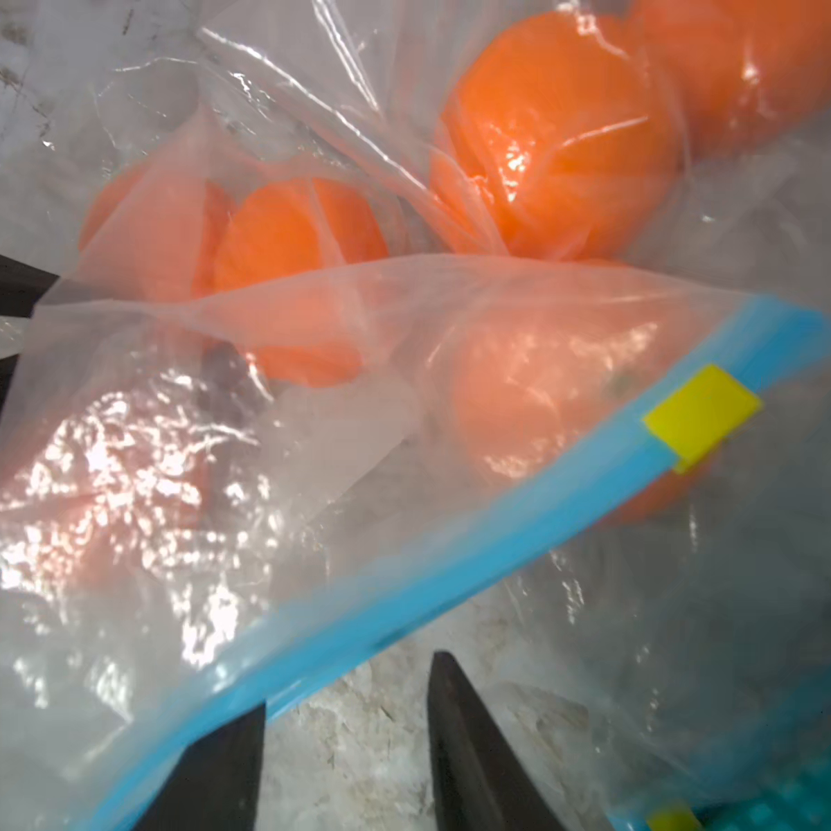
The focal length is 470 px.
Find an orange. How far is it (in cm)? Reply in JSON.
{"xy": [561, 140], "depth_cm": 12.9}
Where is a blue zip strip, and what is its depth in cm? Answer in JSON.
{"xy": [271, 667], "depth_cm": 8.4}
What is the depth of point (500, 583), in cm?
18.1
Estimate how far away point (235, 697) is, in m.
0.079
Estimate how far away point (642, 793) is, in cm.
15.9
